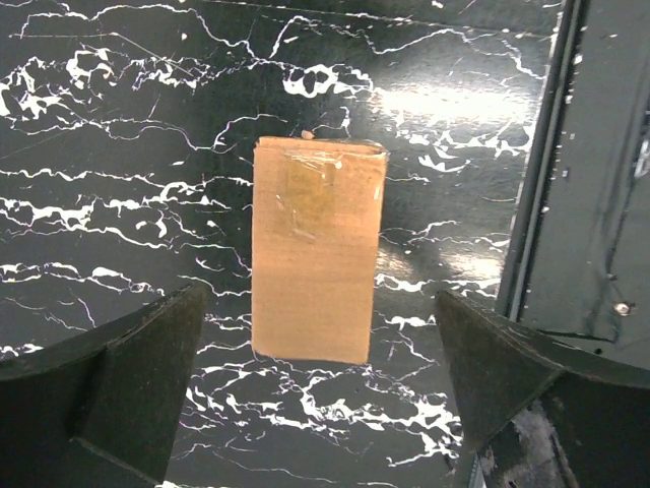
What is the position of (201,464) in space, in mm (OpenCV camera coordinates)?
(-134, 231, 419)

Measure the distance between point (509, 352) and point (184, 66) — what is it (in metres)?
0.33

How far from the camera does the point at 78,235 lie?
1.226 ft

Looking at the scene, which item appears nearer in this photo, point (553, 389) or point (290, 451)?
point (553, 389)

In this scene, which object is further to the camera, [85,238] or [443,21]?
[85,238]

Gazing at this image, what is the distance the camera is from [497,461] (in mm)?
105

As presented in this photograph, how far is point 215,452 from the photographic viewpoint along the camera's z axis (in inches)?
16.30

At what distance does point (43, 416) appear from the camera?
0.07 meters

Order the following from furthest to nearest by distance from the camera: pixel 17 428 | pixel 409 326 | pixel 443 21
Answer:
pixel 409 326 → pixel 443 21 → pixel 17 428

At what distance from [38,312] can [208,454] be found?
229mm

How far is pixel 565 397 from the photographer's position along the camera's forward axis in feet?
0.25

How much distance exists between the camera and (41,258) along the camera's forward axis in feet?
1.26

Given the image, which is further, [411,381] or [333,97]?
[411,381]

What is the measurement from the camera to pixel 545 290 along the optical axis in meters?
0.34

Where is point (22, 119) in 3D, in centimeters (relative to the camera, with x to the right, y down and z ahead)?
(-27.4, -11.6, 35.3)

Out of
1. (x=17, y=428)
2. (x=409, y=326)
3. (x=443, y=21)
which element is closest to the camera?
(x=17, y=428)

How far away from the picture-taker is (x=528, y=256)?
333mm

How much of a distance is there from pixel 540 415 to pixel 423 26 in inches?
11.83

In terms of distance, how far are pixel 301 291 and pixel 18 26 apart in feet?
1.20

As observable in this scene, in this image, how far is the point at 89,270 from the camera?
1.250 feet

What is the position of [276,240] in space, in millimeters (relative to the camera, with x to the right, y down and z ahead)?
(-20, -3, 161)

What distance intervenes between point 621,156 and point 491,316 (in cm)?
28.0

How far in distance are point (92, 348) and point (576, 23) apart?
36.4 cm
